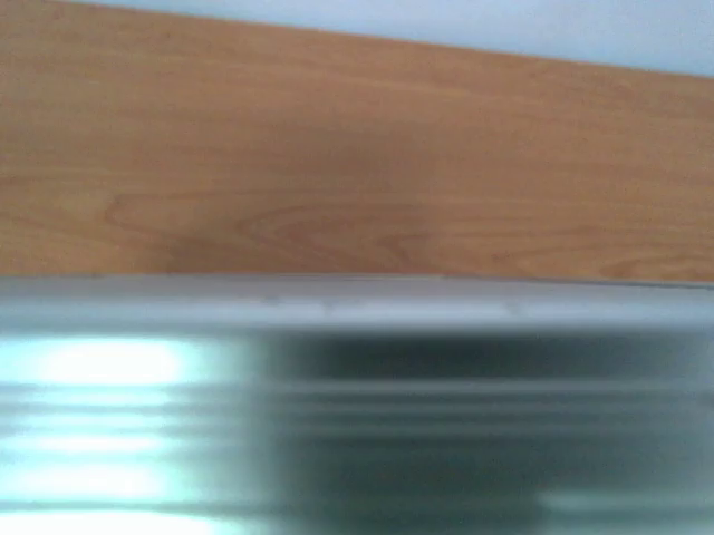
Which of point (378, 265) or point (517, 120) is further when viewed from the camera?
point (517, 120)

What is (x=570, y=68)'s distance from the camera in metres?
0.353

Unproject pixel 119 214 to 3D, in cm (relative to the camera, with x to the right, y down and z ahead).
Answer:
(-15.9, -3.5, 29.0)

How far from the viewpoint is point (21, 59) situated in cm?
35.0

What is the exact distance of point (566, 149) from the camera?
319 millimetres

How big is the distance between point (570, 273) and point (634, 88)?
0.183 metres

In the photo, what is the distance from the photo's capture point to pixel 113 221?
28.8 centimetres

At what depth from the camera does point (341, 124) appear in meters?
0.325

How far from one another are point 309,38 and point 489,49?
0.495 ft

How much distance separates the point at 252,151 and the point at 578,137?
241 millimetres

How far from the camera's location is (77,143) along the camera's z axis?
0.315 m

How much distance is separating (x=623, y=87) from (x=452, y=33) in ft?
0.470

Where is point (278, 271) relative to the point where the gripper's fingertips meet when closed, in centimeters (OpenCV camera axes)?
(-5.1, -3.1, 17.9)

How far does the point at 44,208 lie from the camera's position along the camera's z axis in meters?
0.291

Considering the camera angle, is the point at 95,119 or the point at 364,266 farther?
the point at 95,119

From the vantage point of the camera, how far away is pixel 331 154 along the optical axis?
1.029ft

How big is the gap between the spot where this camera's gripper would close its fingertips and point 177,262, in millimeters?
217

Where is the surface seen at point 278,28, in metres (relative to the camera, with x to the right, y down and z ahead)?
(-0.068, -0.203, 0.369)

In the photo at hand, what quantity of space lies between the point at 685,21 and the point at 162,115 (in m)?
0.397

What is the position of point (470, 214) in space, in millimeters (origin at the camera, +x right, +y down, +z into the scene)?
(76, -35, 294)

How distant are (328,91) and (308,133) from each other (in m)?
0.044

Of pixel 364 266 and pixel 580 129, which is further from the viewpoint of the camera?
pixel 580 129

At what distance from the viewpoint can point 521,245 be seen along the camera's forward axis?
285mm

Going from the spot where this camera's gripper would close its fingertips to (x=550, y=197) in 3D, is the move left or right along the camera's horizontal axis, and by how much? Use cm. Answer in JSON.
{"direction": "right", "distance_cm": 13.2}
